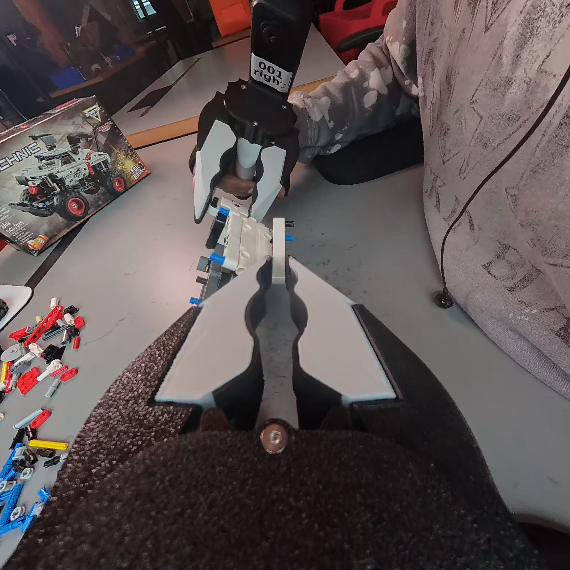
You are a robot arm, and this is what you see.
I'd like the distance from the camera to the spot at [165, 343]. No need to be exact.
roughly 8 cm
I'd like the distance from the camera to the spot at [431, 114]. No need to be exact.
roughly 22 cm
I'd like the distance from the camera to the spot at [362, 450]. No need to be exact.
roughly 5 cm
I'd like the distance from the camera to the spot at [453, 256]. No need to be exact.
roughly 21 cm
